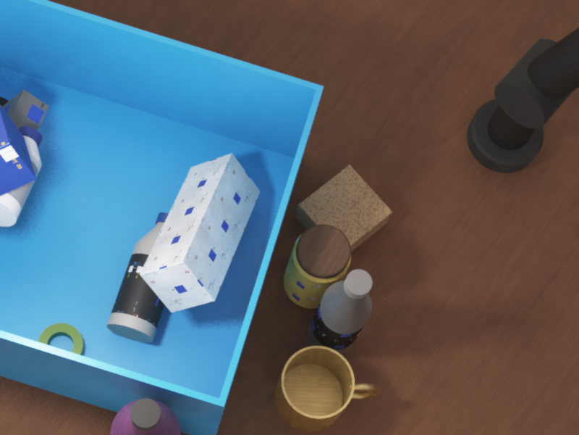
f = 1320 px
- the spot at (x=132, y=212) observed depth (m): 1.71
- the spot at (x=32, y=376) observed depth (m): 1.57
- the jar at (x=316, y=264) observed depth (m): 1.57
